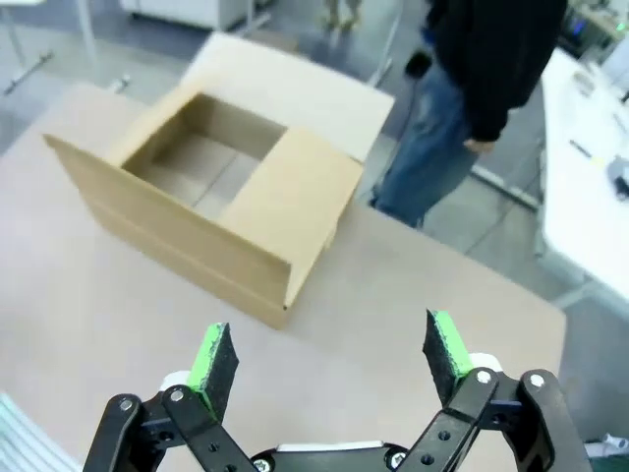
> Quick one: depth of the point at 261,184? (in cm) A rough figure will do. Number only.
45
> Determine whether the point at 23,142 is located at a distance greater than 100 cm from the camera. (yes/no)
no
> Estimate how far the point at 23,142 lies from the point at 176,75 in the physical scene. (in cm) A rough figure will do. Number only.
158
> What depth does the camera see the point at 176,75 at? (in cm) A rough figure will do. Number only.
191
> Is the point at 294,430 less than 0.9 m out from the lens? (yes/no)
yes
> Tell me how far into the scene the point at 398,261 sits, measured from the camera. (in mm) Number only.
573
